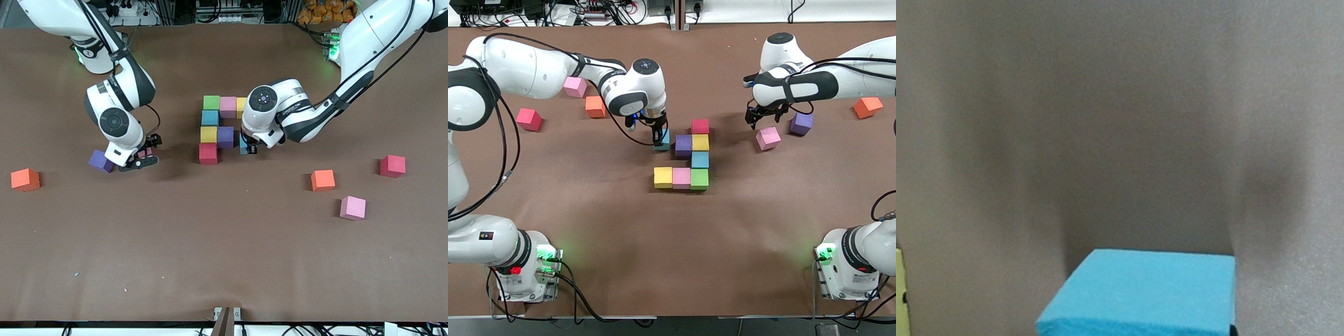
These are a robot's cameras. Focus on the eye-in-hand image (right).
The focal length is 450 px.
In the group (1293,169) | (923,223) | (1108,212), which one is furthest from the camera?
(923,223)

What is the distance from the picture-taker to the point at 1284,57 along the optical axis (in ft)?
0.524

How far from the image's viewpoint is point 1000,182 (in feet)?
0.636

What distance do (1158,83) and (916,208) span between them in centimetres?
11.9

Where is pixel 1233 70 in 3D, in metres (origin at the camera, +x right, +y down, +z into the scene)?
(0.043, -0.036, 0.165)

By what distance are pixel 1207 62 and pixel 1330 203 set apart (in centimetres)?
7.1

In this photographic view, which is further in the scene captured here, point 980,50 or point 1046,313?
point 980,50

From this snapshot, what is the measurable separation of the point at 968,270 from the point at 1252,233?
12.5cm

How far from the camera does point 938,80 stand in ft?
0.637

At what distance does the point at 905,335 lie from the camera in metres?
0.212

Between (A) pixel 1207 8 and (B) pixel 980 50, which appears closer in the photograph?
(A) pixel 1207 8

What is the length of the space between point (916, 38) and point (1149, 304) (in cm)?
14.4

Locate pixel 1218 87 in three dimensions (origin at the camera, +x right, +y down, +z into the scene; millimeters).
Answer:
(37, -31, 167)

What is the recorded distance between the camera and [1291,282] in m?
0.169

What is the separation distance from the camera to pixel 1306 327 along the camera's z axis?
0.558 feet

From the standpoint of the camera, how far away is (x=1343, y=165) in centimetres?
15.9

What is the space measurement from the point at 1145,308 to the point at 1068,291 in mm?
27

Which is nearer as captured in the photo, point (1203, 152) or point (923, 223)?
point (1203, 152)

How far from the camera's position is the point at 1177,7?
0.167 meters

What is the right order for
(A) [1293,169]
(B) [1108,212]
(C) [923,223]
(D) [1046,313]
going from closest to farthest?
(D) [1046,313], (A) [1293,169], (B) [1108,212], (C) [923,223]

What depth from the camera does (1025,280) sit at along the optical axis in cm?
19.7

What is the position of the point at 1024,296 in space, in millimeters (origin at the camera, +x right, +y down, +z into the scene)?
(-41, 56, 198)

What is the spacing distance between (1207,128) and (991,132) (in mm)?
88
